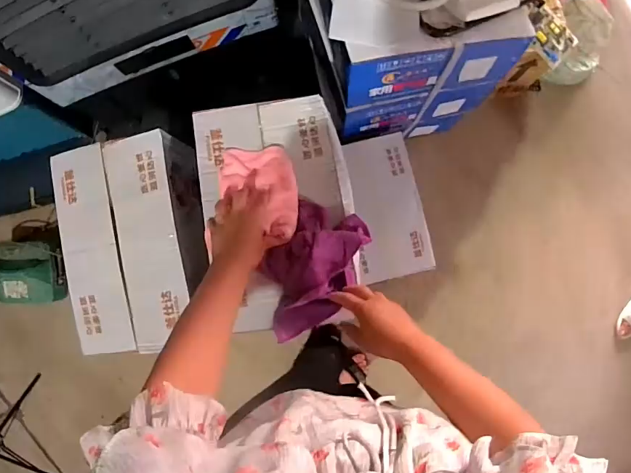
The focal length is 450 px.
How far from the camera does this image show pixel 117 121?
130.9cm

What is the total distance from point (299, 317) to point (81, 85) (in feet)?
2.408

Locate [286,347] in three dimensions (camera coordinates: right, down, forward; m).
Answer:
(-0.074, 0.299, 1.182)

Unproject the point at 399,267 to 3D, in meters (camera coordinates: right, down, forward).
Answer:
(0.196, 0.073, 1.024)

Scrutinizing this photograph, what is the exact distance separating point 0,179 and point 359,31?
53.50 inches

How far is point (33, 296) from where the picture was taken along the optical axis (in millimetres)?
1268

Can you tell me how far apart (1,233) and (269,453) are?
5.191 ft

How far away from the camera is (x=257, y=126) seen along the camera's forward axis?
0.690 metres

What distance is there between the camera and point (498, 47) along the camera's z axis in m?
0.730

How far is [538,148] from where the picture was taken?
4.415ft

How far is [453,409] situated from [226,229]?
36.1 centimetres

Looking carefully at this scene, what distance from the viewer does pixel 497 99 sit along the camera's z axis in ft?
4.486

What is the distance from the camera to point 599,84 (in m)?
1.339

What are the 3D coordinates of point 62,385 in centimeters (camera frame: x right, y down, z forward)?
(-93.7, 59.6, 144.2)

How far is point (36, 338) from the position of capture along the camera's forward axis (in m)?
1.287

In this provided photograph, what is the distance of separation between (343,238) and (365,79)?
30.6 centimetres

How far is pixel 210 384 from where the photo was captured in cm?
41.2

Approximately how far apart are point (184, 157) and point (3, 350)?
1075 millimetres
